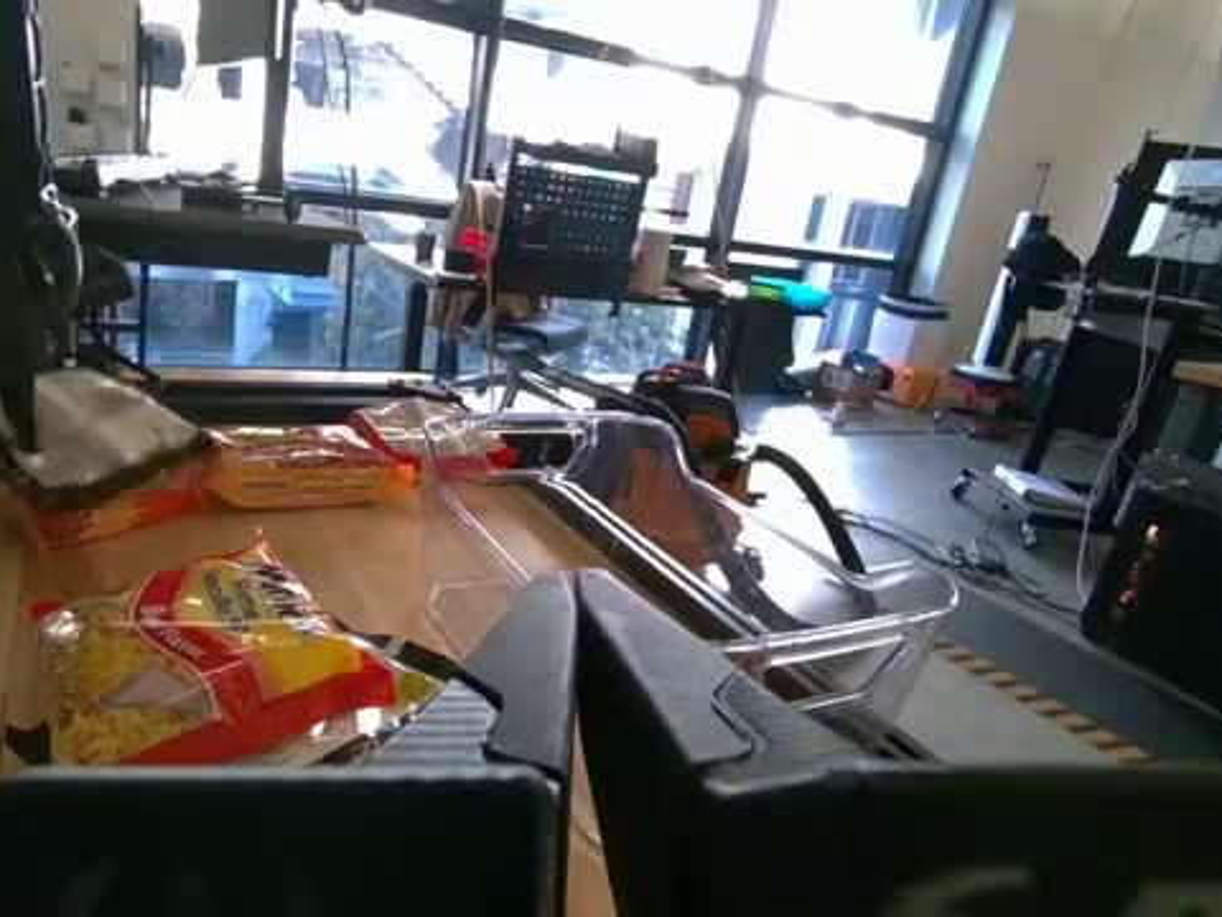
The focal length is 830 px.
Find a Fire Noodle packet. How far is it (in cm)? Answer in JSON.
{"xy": [286, 467], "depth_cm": 57.2}
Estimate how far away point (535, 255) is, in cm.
262.9
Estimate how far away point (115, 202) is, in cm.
93.7
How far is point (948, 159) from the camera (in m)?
4.836
